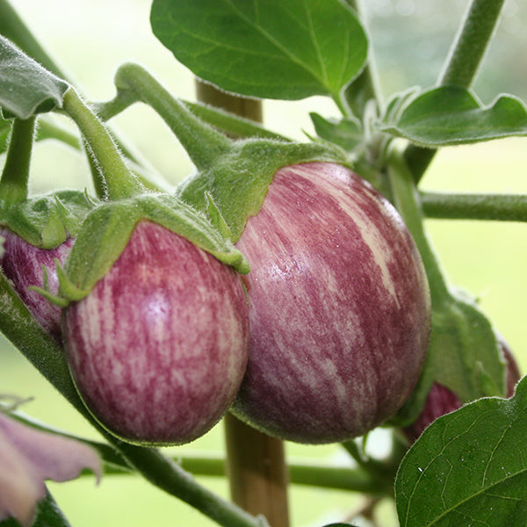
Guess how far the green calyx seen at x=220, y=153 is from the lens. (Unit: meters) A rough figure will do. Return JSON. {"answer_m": 0.37}
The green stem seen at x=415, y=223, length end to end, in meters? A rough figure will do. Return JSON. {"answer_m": 0.05}
